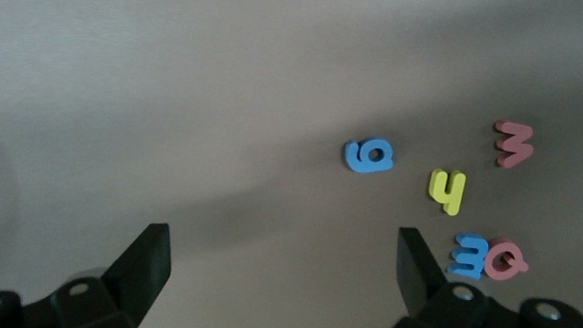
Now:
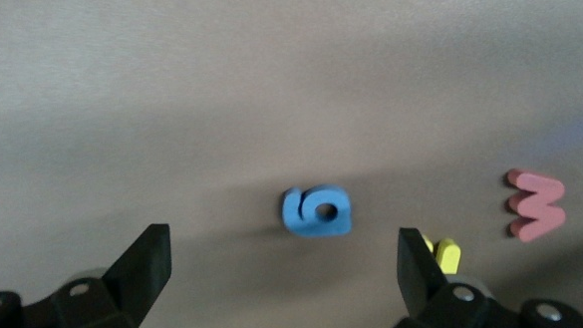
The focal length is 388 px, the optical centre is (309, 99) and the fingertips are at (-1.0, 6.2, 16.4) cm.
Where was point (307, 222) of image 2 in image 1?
[363, 162]
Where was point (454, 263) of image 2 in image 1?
[461, 186]
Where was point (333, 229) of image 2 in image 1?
[381, 166]
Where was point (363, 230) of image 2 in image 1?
[400, 166]
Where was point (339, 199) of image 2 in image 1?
[384, 145]
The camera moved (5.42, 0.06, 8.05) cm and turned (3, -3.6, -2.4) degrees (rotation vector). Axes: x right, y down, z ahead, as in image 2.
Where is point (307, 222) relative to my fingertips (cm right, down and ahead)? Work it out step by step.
Match in image 1: (363, 162)
Lens distortion: small
Corrected for the turn = (363, 162) rotated by (-3, 3.6, 2.4) degrees = (386, 187)
Shift in x = 386 - 307 = 79 px
Pixels from centre = 386 - 309 = 77 px
Depth = (focal length · move right - pixels from centre · move ahead) / shift = (388 · 5.42 - 77 · 8.05) / 79 = (2102.96 - 619.85) / 79 = 1483.11 / 79 = 18.8 cm
Right of the camera = (x - centre x) · depth / focal length = (307 - 309) · 18.8 / 388 = -0.1 cm
Down from the camera = (y - centre y) · depth / focal length = (222 - 99) · 18.8 / 388 = 6.0 cm
From the fingertips = (right, down, depth) - fingertips = (-0.1, 6.0, 18.8) - (-1.0, 6.2, 16.4) = (0.9, -0.2, 2.4) cm
If I closed now, would that point be between the fingertips? no
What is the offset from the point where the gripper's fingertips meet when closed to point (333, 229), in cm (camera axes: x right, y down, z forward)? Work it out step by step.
Match in image 1: (381, 166)
Lens distortion: small
Corrected for the turn = (381, 166) rotated by (-3, 3.6, 2.4) degrees = (404, 192)
Shift in x = 404 - 333 = 71 px
Pixels from centre = 404 - 309 = 95 px
Depth = (focal length · move right - pixels from centre · move ahead) / shift = (388 · 5.42 - 95 · 8.05) / 71 = (2102.96 - 764.75) / 71 = 1338.21 / 71 = 18.8 cm
Right of the camera = (x - centre x) · depth / focal length = (333 - 309) · 18.8 / 388 = 1.2 cm
Down from the camera = (y - centre y) · depth / focal length = (229 - 99) · 18.8 / 388 = 6.3 cm
From the fingertips = (right, down, depth) - fingertips = (1.2, 6.3, 18.8) - (-1.0, 6.2, 16.4) = (2.2, 0.1, 2.4) cm
If I closed now, would that point be between the fingertips? no
